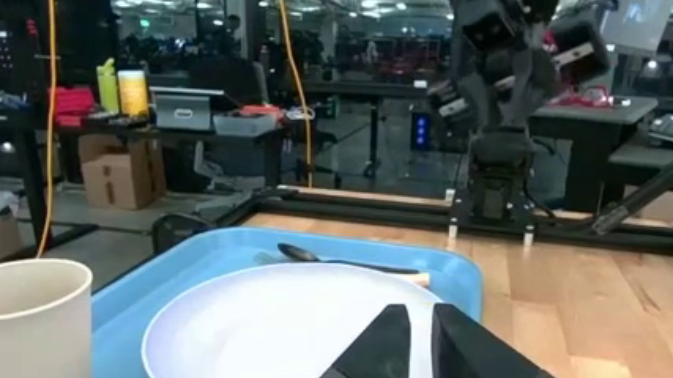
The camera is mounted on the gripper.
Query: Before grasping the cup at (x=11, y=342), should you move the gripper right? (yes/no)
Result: No
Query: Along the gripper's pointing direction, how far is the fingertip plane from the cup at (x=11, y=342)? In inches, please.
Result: Something like 6 in.
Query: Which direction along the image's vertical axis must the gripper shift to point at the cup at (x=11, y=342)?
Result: Head down to aim at the cup at (x=11, y=342).
